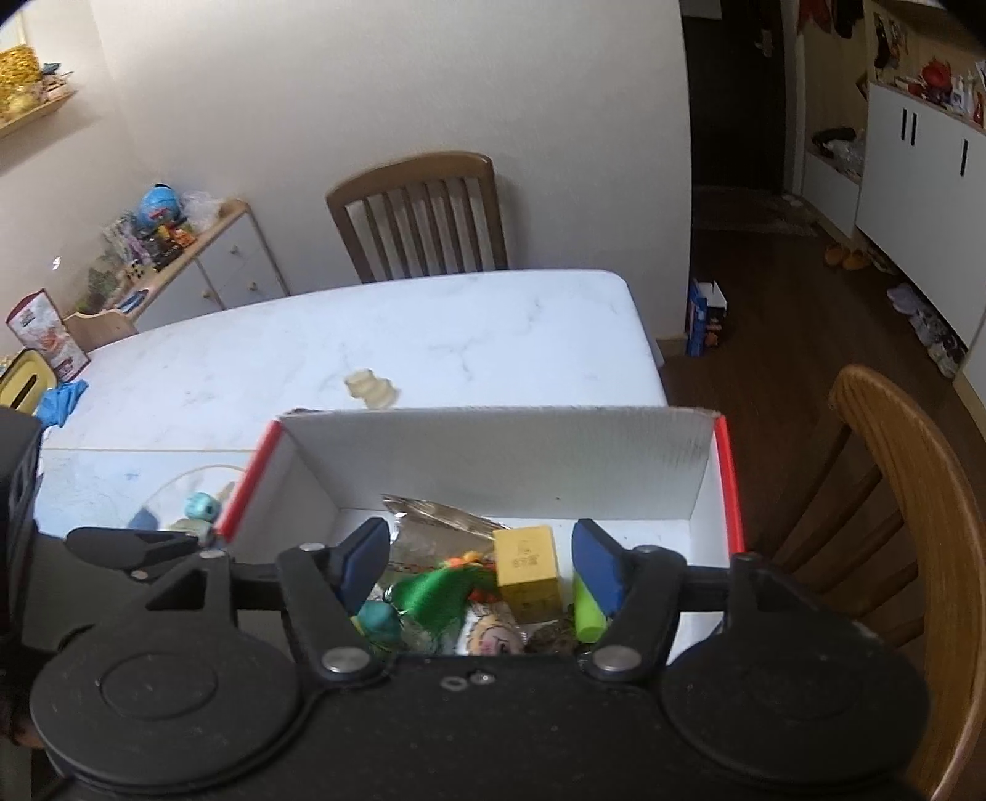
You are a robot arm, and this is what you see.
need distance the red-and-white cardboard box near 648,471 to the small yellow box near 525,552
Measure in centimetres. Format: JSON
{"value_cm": 9.5}

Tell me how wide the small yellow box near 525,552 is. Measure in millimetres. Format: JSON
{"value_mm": 31}

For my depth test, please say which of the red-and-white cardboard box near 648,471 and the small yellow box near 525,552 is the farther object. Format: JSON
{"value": "red-and-white cardboard box"}

